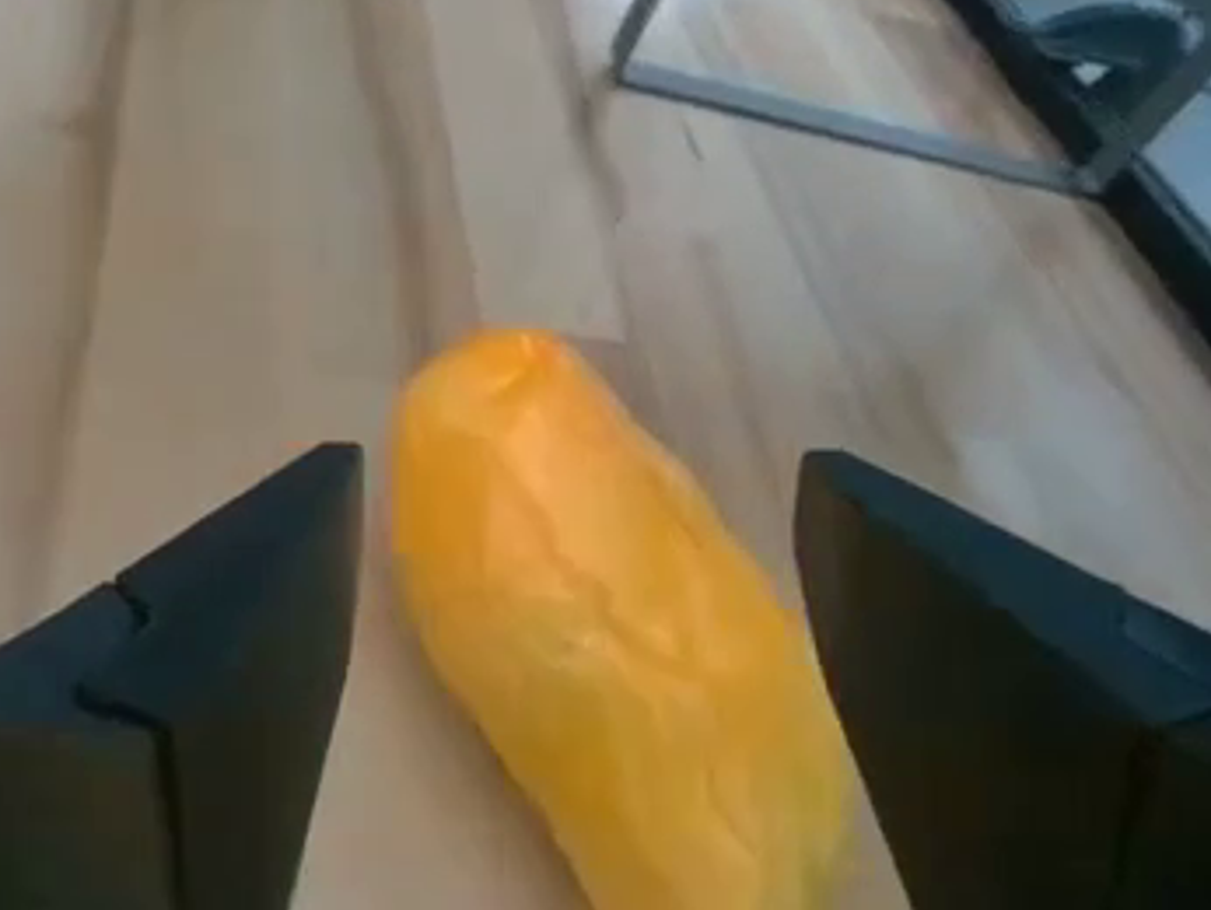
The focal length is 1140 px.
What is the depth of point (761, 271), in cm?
35.0
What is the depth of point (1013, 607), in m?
0.072
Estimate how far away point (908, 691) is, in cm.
8.3
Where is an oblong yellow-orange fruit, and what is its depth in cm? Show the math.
Location: (617, 649)
Edge pixels: (485, 730), (747, 555)
Apparent size = √((747 - 485)² + (730 - 555)²) = 315 px
Real size ≈ 5.3 cm
Distance from the camera = focal length · real size / apparent size = 1140 · 5.3 / 315 = 19.2 cm
